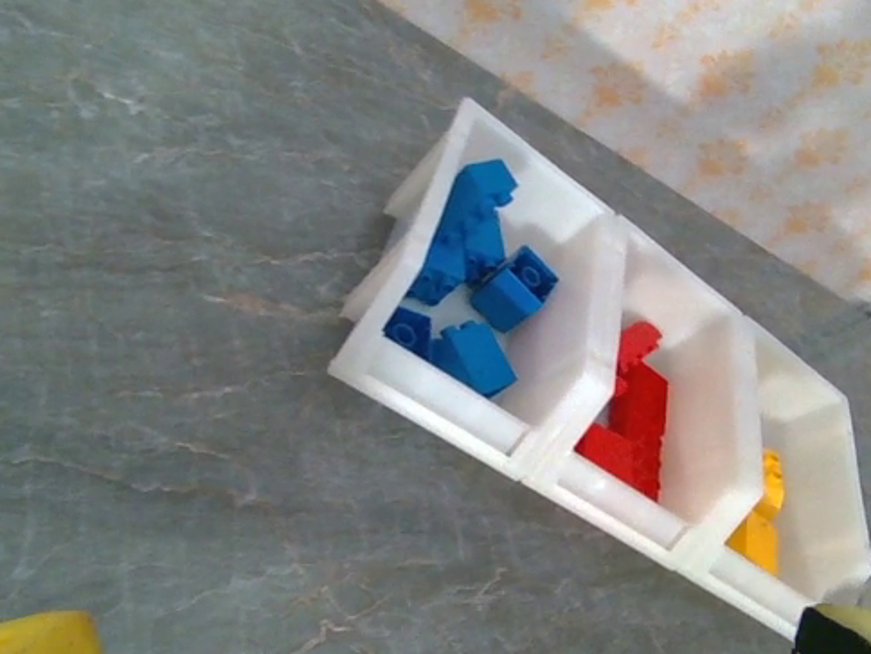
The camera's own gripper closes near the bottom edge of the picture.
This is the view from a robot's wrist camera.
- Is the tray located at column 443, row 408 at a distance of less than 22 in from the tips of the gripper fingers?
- yes
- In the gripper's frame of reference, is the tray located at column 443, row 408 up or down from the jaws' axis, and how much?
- down: 3.7 in
